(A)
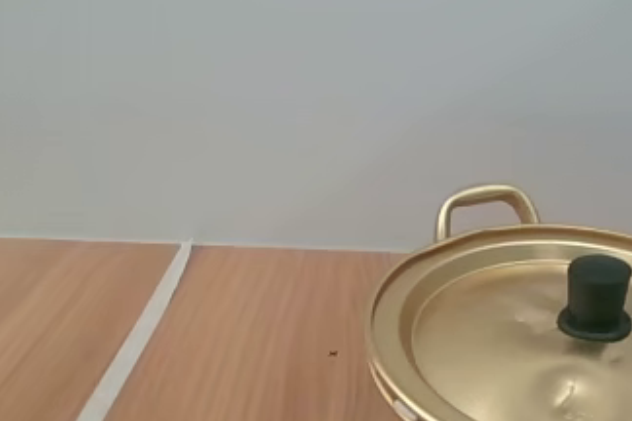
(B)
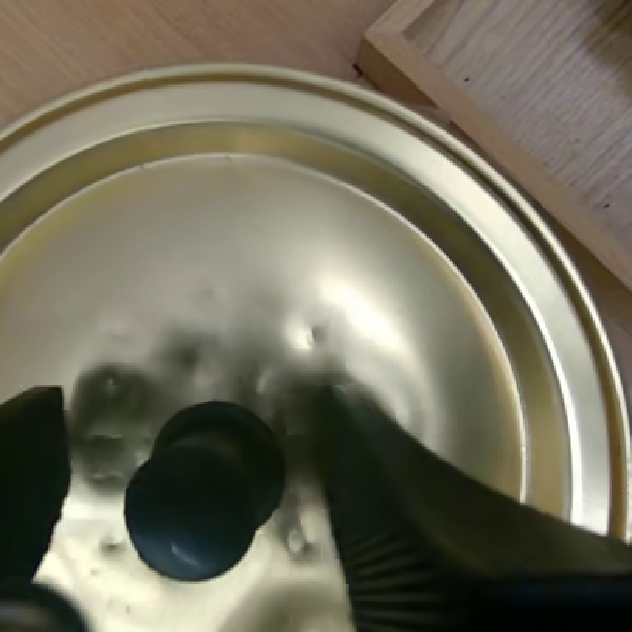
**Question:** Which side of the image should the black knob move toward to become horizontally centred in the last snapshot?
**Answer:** right

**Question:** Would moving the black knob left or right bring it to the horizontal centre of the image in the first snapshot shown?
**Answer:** left

